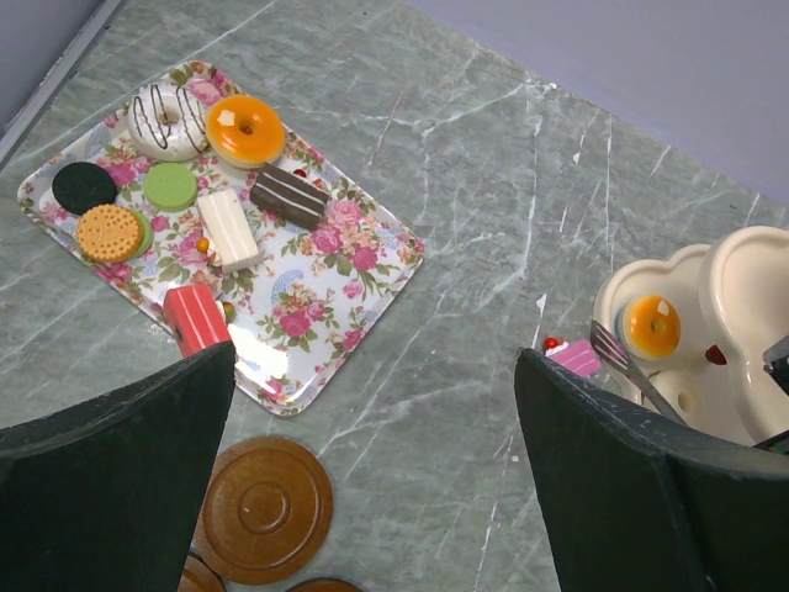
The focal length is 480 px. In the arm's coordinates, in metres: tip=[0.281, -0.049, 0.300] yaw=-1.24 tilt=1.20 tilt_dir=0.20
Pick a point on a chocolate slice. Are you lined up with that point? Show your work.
Chocolate slice: at (277, 191)
Spot straight below the gripper: (285, 413)
Gap right in the image: about -0.023 m
Gap up in the image: about 0.192 m
Image right, in the arm's axes = (cos(yaw), sin(yaw)) = (cos(-1.24), sin(-1.24)) = (0.325, -0.946)
Image up, in the arm's axes = (-sin(yaw), cos(yaw)) = (0.946, 0.325)
Move = gap right * image right + gap up * image up = -0.023 * (0.325, -0.946) + 0.192 * (0.946, 0.325) = (0.174, 0.084) m
Target = tip + move = (0.281, -0.049) + (0.174, 0.084) = (0.455, 0.035) m
Distance to move = sqrt(0.174^2 + 0.084^2) = 0.193 m
Lined up (within 0.02 m)? 0.193 >= 0.02, so no
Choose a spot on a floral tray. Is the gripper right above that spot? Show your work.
Floral tray: at (324, 283)
Spot straight below the gripper: (285, 413)
Gap right in the image: about 0.028 m
Gap up in the image: about 0.121 m
Image right, in the arm's axes = (cos(yaw), sin(yaw)) = (cos(-1.24), sin(-1.24)) = (0.325, -0.946)
Image up, in the arm's axes = (-sin(yaw), cos(yaw)) = (0.946, 0.325)
Move = gap right * image right + gap up * image up = 0.028 * (0.325, -0.946) + 0.121 * (0.946, 0.325) = (0.124, 0.013) m
Target = tip + move = (0.281, -0.049) + (0.124, 0.013) = (0.405, -0.036) m
Distance to move = sqrt(0.124^2 + 0.013^2) = 0.125 m
Lined up (within 0.02 m)? 0.125 >= 0.02, so no
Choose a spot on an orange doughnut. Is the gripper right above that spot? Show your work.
Orange doughnut: at (244, 130)
Spot straight below the gripper: (285, 413)
Gap right in the image: about -0.058 m
Gap up in the image: about 0.252 m
Image right, in the arm's axes = (cos(yaw), sin(yaw)) = (cos(-1.24), sin(-1.24)) = (0.325, -0.946)
Image up, in the arm's axes = (-sin(yaw), cos(yaw)) = (0.946, 0.325)
Move = gap right * image right + gap up * image up = -0.058 * (0.325, -0.946) + 0.252 * (0.946, 0.325) = (0.220, 0.137) m
Target = tip + move = (0.281, -0.049) + (0.220, 0.137) = (0.501, 0.088) m
Distance to move = sqrt(0.220^2 + 0.137^2) = 0.259 m
Lined up (within 0.02 m)? 0.259 >= 0.02, so no
